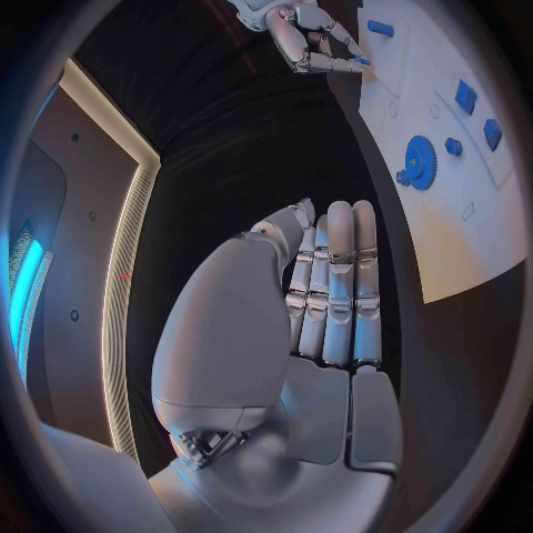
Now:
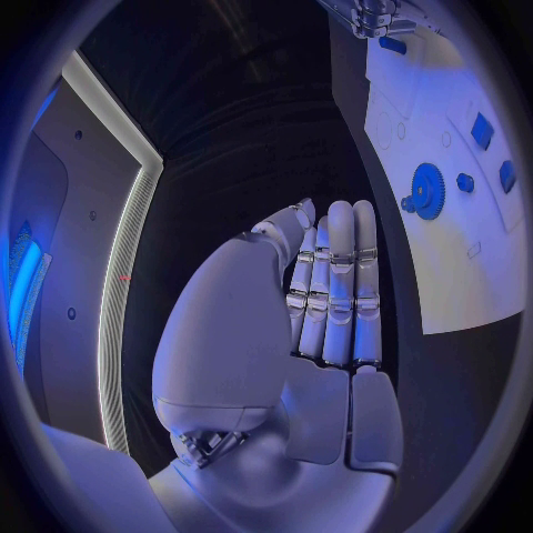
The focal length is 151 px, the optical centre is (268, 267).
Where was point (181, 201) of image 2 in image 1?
[180, 196]
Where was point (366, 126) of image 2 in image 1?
[361, 108]
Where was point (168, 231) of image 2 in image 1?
[168, 227]
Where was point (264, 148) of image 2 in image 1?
[261, 138]
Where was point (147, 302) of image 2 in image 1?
[149, 299]
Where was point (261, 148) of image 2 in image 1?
[258, 138]
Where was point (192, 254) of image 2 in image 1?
[193, 247]
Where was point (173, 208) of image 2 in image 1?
[172, 203]
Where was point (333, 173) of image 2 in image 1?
[331, 160]
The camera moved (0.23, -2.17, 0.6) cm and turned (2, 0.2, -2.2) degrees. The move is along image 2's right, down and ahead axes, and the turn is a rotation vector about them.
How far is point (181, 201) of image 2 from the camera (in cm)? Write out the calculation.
Match in image 1: (180, 196)
Lens distortion: too large to triangulate
Depth by eye ~ 104.2 cm
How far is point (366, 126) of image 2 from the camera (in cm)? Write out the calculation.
Match in image 1: (361, 108)
Lens distortion: too large to triangulate
Depth by eye ~ 25.2 cm
